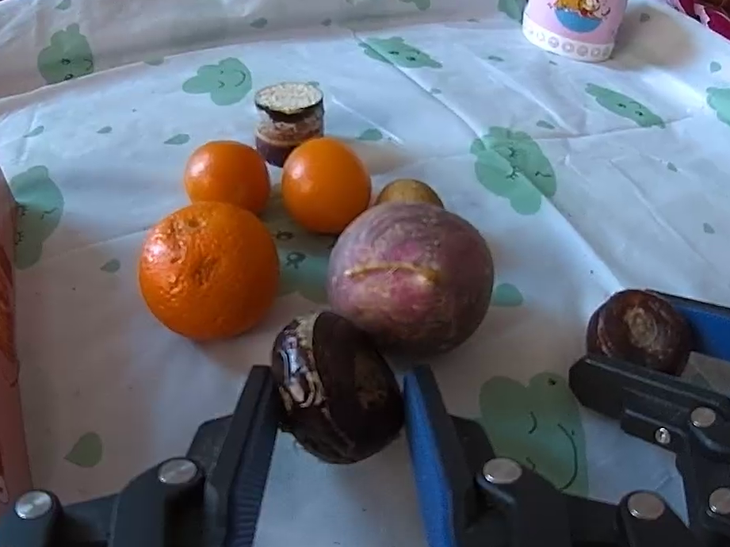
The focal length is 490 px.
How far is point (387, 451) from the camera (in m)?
0.129
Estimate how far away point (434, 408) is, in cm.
9.8
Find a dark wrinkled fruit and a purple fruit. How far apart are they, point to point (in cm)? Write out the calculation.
Dark wrinkled fruit: at (338, 389), depth ~ 10.5 cm
Purple fruit: at (409, 271), depth ~ 12.0 cm
Gap across the image ~ 3.1 cm
Depth gap = 12.0 - 10.5 = 1.5 cm
Total distance = sqrt(gap across the image**2 + depth gap**2) = sqrt(3.1**2 + 1.5**2) = 3.4 cm
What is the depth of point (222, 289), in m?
0.136
